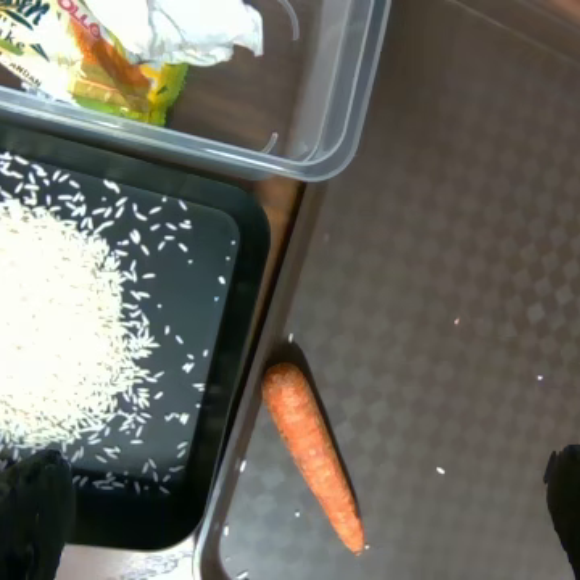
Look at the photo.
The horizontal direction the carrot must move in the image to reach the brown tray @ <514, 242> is right.
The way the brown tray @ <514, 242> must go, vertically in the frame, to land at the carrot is down.
